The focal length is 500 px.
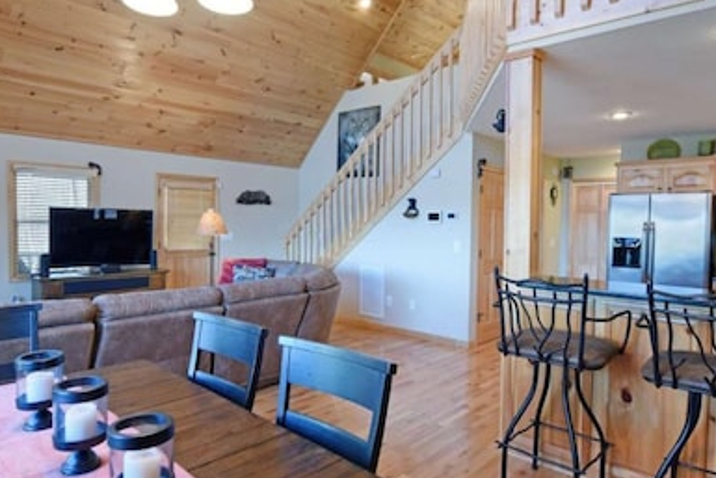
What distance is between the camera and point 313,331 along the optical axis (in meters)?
4.26

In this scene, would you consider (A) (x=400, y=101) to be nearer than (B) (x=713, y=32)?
No

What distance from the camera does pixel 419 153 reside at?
5937 mm

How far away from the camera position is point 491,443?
3067mm

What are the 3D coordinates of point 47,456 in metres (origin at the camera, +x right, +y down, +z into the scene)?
(-0.78, 0.55, 1.23)

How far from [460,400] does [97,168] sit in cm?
501

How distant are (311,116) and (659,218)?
4684mm

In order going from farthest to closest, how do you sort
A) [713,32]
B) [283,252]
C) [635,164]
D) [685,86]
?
[283,252] > [635,164] > [685,86] > [713,32]

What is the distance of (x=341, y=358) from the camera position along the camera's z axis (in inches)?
56.4

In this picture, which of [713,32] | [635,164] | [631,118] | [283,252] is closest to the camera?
[713,32]

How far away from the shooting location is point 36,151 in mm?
5492

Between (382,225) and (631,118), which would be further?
(382,225)

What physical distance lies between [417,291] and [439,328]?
1.68 feet

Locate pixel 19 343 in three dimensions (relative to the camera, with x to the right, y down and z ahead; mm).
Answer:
(-1875, 578, 2701)

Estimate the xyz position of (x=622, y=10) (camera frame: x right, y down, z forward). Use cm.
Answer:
(128, -111, 245)

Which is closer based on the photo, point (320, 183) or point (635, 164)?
point (635, 164)

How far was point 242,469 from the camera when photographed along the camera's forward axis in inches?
47.2

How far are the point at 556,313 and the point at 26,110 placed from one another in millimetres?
5494

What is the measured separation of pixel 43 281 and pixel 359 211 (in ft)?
12.2

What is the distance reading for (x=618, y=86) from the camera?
11.5 feet

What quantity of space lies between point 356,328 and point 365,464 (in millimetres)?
5121

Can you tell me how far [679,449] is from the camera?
6.90ft

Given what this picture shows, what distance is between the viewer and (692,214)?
4961 mm
